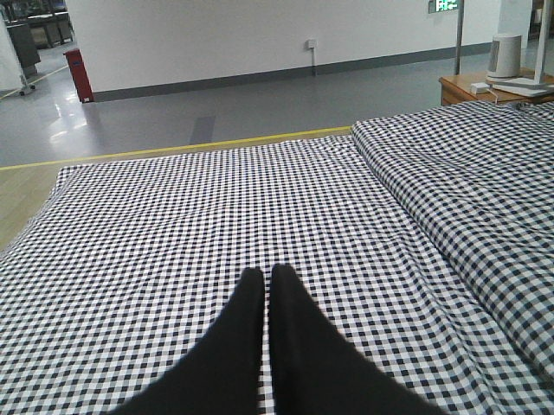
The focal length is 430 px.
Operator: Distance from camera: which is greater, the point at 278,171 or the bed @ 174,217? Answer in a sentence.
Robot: The point at 278,171 is more distant.
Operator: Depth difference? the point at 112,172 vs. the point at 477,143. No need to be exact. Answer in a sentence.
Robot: The point at 112,172 sits 32 cm further back.
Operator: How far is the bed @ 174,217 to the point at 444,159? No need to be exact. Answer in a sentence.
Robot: The distance is about 70 cm.
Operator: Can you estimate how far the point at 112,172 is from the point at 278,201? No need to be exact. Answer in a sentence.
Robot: It comes to 64 cm.
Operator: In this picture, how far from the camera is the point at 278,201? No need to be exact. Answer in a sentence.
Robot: The depth is 111 cm.
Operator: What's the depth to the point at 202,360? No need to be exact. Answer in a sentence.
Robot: The point at 202,360 sits about 7 cm away.
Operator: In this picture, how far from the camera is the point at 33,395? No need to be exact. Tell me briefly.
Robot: 65 cm or so.
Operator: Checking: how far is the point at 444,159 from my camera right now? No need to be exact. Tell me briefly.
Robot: 109 cm from the camera.
